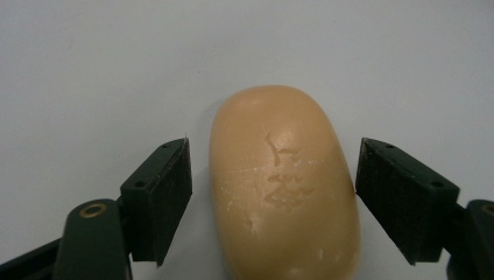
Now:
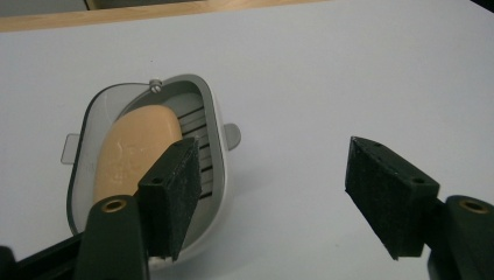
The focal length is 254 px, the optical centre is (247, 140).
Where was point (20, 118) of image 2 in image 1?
out of view
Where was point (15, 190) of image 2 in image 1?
out of view
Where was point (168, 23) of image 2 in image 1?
out of view
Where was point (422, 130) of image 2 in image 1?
[212, 74]
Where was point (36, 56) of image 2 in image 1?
out of view
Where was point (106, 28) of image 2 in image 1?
out of view
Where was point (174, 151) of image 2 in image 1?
on the gripper
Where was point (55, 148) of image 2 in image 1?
out of view
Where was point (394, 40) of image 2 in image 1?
out of view
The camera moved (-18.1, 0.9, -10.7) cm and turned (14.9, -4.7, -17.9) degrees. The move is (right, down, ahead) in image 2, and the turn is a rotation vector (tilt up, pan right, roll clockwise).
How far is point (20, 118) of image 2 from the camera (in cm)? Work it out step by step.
Match in image 1: out of view, so can't triangulate
Estimated depth ≈ 21.5 cm
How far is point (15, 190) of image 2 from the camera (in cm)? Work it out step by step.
Match in image 1: out of view, so can't triangulate
Estimated depth ≈ 17.8 cm
